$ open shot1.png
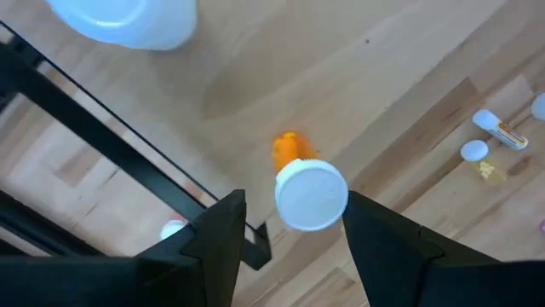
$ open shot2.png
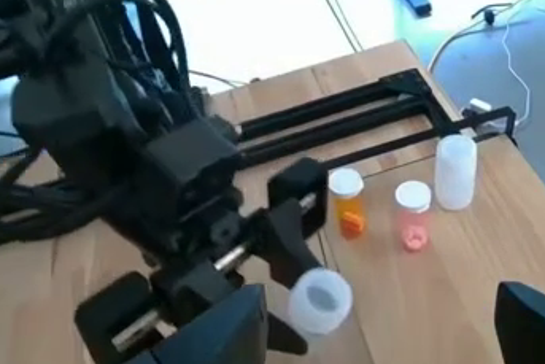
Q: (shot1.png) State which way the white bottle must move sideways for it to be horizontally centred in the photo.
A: Left.
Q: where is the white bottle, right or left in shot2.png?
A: Right.
